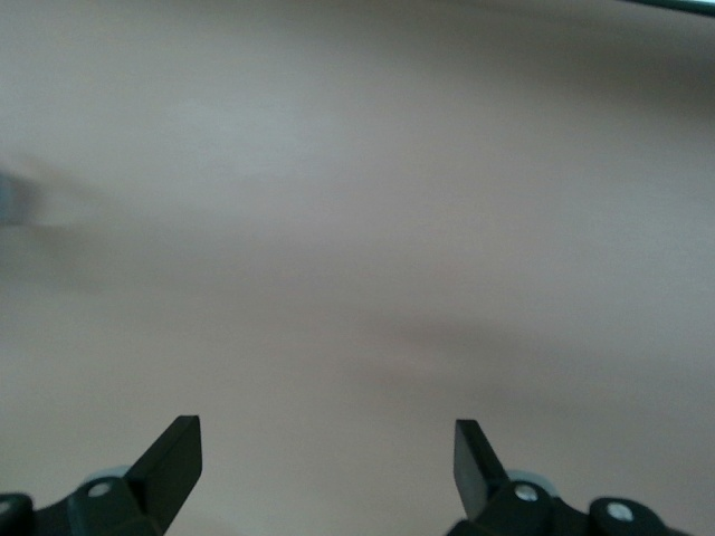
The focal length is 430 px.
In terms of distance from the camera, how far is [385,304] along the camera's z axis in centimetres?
54.7

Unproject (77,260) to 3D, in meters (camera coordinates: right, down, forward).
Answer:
(-0.378, -0.012, 0.574)

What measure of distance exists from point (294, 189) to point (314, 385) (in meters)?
0.254

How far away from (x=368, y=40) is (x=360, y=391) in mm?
435

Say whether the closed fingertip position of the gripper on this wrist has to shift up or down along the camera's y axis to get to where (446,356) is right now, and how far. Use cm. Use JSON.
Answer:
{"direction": "down", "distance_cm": 5.0}

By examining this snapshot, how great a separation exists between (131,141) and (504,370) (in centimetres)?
55.5

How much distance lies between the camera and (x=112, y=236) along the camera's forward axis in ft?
1.855

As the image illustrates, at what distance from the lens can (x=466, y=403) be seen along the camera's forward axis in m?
0.550

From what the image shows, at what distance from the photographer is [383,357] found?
55.4 centimetres

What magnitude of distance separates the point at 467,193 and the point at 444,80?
136mm

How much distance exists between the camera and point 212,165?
0.542m

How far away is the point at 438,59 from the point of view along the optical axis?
1.671 feet

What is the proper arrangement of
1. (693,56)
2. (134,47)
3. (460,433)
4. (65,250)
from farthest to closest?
(65,250) > (134,47) > (693,56) > (460,433)

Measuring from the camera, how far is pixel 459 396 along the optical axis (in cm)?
55.1

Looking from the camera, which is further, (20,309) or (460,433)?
(20,309)

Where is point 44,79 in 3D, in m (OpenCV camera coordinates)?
(-0.406, -0.244, 0.550)

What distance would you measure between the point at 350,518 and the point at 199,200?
46.3 cm

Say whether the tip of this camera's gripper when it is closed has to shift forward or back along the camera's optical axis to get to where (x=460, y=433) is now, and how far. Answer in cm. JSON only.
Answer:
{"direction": "back", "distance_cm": 2.7}

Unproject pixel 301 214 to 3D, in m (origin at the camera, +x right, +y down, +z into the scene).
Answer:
(-0.074, -0.069, 0.543)

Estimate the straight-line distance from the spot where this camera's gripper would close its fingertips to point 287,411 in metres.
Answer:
0.434

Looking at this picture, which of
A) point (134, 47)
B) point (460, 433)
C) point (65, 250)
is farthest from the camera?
point (65, 250)

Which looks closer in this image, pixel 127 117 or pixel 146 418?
pixel 127 117

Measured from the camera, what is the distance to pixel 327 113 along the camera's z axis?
524mm

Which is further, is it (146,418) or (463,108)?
(146,418)

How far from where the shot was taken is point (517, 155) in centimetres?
51.2

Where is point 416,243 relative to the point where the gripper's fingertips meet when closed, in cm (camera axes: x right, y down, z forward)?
(7.9, -9.1, 36.9)

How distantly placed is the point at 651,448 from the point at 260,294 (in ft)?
1.732
